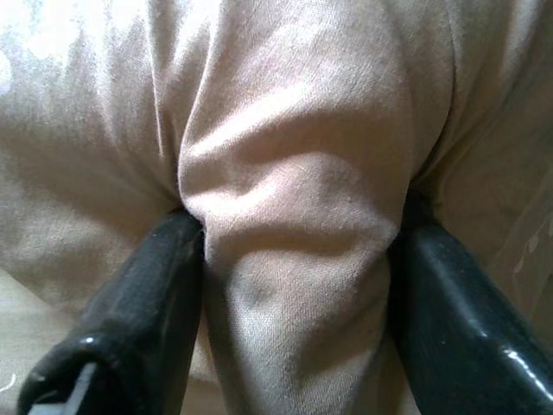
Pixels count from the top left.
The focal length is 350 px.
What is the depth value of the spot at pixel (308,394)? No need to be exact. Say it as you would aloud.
three inches

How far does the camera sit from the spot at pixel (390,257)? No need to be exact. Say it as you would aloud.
three inches

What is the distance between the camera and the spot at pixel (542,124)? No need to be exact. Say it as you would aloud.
three inches

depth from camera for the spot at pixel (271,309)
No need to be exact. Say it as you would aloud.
three inches

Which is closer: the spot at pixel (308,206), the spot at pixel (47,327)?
the spot at pixel (308,206)

